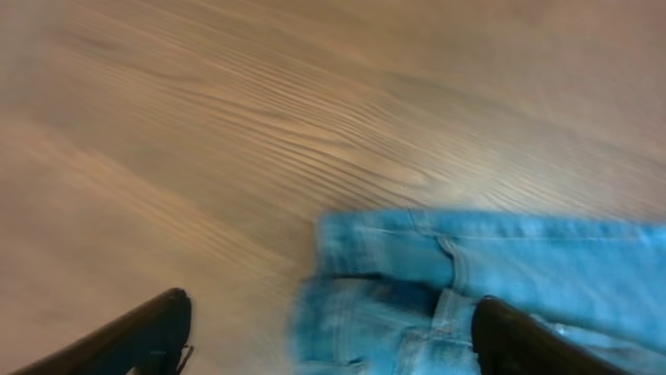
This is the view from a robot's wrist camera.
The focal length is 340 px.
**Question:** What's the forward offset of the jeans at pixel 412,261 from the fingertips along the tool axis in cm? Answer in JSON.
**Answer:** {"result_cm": 16.1}

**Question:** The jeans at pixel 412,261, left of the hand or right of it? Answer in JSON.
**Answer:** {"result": "right"}

